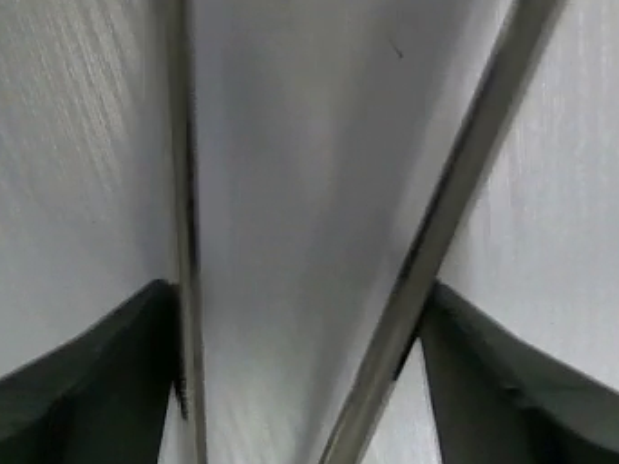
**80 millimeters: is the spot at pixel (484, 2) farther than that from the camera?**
yes

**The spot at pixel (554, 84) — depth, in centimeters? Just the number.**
13.3

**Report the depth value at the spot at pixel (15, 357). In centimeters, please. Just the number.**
16.0

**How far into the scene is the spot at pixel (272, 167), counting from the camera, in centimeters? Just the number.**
14.0

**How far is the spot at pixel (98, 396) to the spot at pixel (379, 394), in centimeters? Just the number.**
8.6

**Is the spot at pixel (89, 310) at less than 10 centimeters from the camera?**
no

